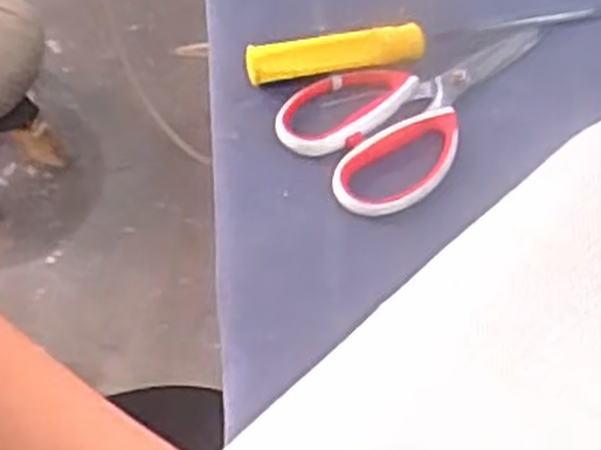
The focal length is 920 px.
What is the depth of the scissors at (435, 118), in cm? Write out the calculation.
Edge pixels: (282, 105), (538, 42)
Real span parallel to the image plane ≈ 16.2 cm
Span in the image = √((538 - 282)² + (105 - 42)²) = 264 px
Distance = focal length × real span / span in the image = 920 × 16.2 / 264 = 56.5 cm
